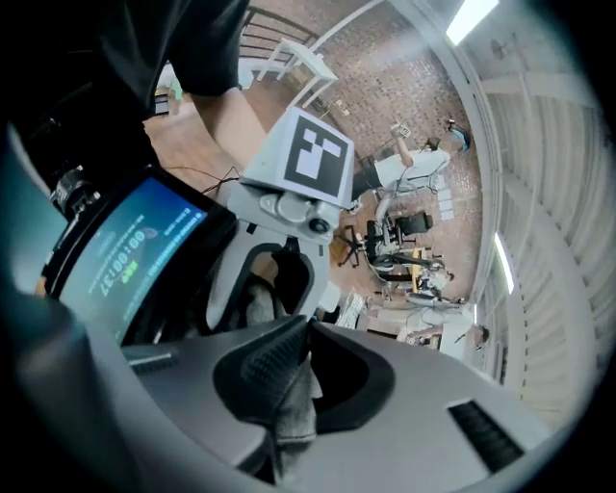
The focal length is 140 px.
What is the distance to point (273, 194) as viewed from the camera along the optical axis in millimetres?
112

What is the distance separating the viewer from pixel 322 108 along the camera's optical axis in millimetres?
2181

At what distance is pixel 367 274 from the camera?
8.032 ft

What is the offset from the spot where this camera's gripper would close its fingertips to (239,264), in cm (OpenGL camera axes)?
(-4.7, 3.6, -0.5)

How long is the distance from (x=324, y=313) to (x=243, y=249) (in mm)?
598

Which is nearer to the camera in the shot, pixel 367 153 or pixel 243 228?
pixel 243 228

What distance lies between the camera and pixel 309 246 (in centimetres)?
13.2

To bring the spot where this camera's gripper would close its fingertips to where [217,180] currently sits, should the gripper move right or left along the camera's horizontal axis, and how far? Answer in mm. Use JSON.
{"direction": "left", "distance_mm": 772}

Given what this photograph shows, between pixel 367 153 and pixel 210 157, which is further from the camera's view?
pixel 367 153

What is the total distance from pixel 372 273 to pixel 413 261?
4.514 ft

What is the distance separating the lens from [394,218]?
318.7 cm

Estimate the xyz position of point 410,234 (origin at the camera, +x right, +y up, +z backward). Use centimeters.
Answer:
(231.0, 18.5, -280.2)

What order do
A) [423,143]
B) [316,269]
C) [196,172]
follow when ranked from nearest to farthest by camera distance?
[316,269], [196,172], [423,143]

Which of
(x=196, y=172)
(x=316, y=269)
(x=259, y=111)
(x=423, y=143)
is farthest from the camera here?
(x=423, y=143)

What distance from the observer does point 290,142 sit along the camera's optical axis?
0.311ft

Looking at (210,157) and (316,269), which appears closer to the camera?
(316,269)

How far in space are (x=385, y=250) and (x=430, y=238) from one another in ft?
8.996

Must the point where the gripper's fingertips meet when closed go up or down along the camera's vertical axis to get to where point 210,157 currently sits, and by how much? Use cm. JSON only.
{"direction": "up", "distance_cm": 82.0}

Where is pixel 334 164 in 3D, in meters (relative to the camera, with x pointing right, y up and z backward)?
(0.023, 0.063, -0.107)

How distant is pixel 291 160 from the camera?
9.7cm

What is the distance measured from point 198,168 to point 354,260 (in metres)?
2.275

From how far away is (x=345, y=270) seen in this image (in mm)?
2053

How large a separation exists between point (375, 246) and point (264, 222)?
5.427 feet

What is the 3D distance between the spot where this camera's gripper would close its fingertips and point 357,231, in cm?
243.7

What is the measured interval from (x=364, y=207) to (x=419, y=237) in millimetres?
2011

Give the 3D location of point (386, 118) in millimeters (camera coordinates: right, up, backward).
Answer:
(1397, 2144, -1869)

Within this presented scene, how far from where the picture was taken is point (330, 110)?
85.45 inches
